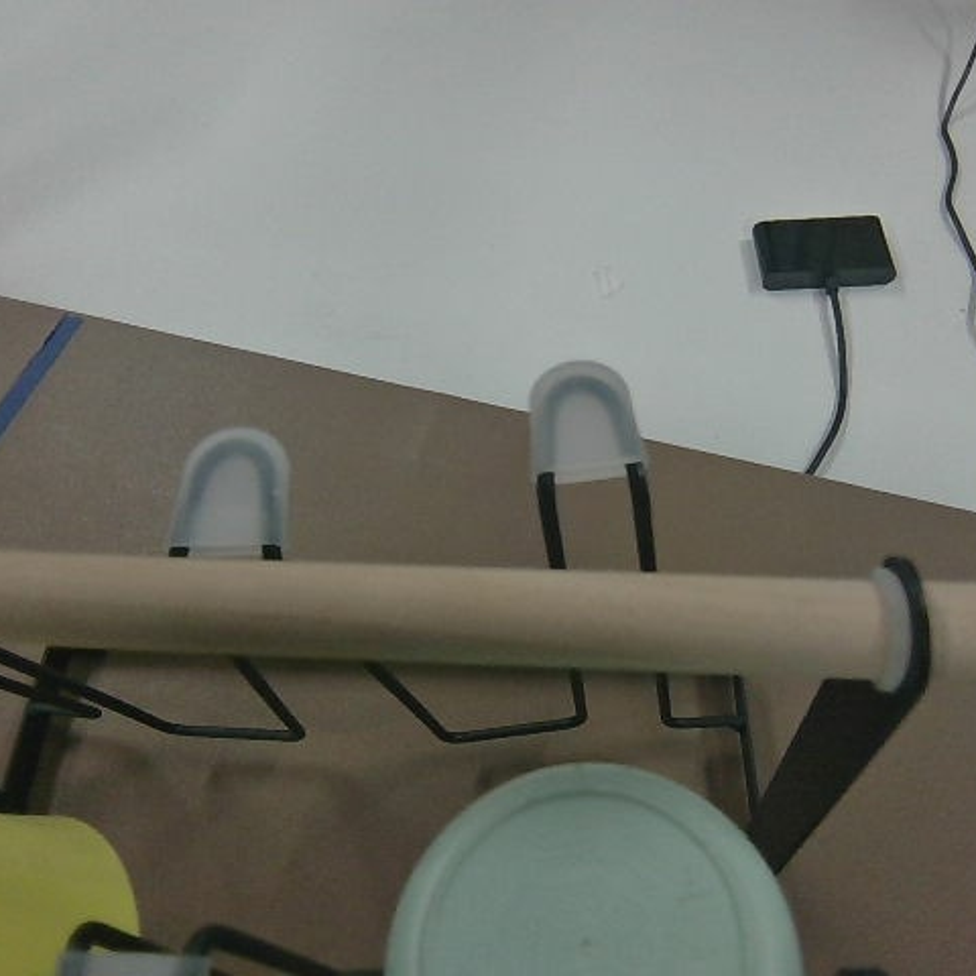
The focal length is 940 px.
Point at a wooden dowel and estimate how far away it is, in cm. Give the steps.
Location: (444, 613)
Edges: (396, 661), (400, 565)
Apparent span = √((400 − 396)² + (661 − 565)²) = 96 px
Real span ≈ 1.4 cm
Depth = focal length × real span ÷ apparent span = 940 × 1.4 ÷ 96 = 13.7 cm
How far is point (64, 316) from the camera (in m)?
0.413
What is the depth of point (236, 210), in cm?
59.0
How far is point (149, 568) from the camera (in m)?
0.139
